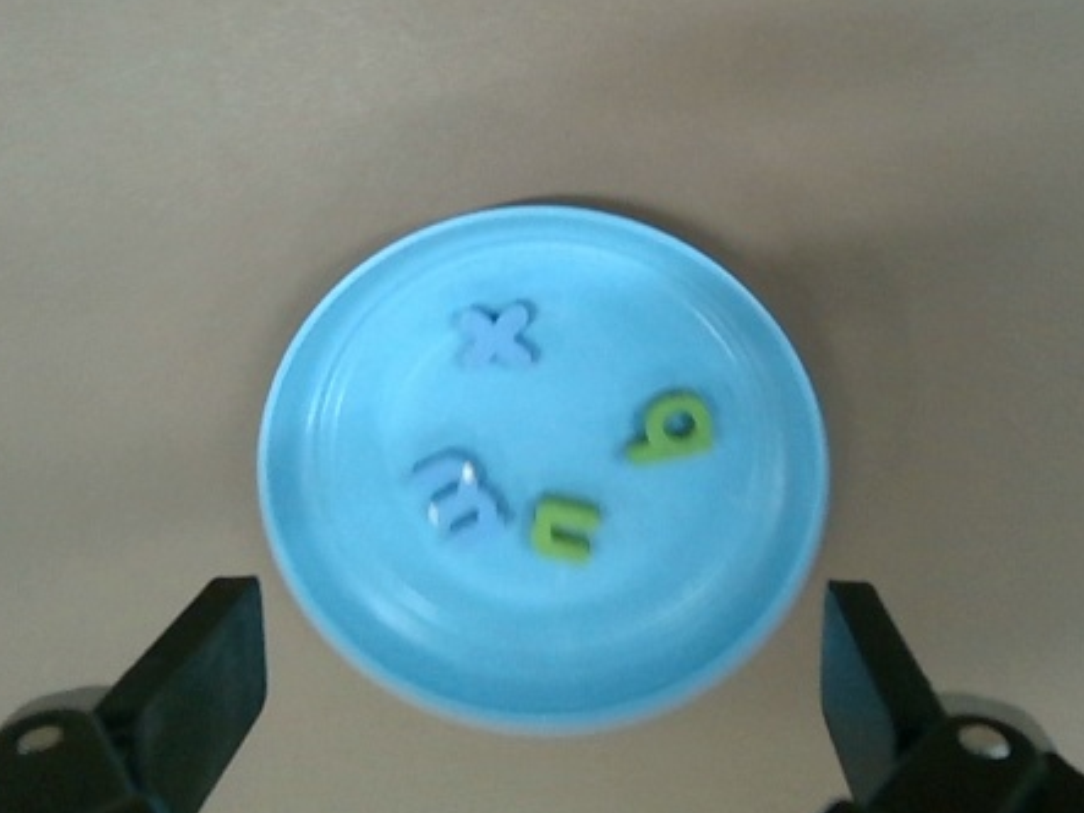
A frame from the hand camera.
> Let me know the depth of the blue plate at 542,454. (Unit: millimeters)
355 millimeters.
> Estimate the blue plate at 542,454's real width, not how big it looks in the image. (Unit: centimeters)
19.8 centimeters.
